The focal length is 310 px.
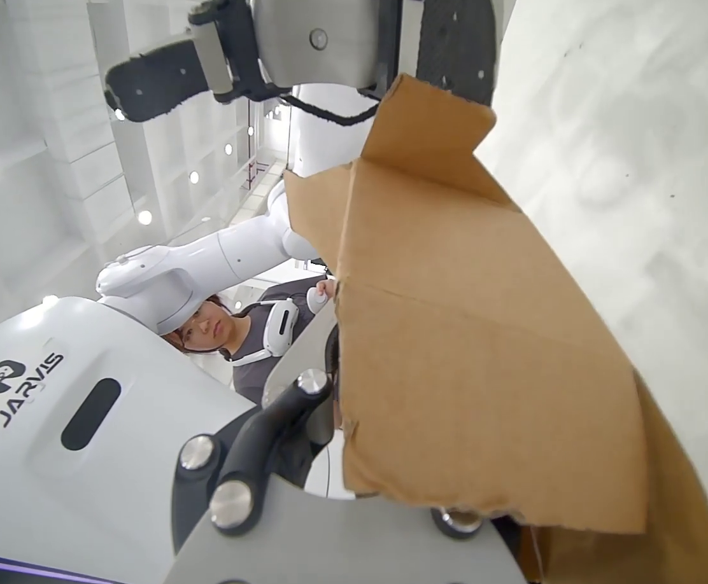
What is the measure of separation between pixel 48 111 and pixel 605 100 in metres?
5.37

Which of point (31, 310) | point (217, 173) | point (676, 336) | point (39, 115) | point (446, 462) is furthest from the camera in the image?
point (217, 173)

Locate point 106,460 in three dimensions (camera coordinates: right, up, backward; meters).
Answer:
(-0.224, -0.152, -0.258)

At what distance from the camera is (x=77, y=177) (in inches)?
148.39

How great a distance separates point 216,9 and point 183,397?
1.146 feet

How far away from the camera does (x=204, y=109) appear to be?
542.0 cm

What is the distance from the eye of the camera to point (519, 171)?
1.142 ft

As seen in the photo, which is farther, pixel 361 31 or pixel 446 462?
pixel 361 31

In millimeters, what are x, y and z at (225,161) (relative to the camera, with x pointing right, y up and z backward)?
(-2752, 2753, -6335)

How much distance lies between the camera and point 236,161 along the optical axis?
21.781 ft

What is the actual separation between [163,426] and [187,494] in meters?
0.30

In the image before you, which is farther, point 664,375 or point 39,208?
point 39,208

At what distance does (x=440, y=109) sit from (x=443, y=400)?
3.44 inches

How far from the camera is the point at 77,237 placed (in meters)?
4.08

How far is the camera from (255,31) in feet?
0.43

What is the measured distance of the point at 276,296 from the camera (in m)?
0.94

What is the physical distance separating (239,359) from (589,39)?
930 mm

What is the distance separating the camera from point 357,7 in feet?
0.40

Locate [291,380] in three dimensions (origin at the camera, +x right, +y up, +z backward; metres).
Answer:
(-0.019, -0.026, -0.091)

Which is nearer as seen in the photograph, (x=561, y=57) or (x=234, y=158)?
(x=561, y=57)

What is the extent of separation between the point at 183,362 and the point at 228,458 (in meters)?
0.36

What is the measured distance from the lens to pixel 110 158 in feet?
13.66

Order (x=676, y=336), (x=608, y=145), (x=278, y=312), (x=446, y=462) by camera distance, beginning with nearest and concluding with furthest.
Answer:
(x=446, y=462)
(x=676, y=336)
(x=608, y=145)
(x=278, y=312)
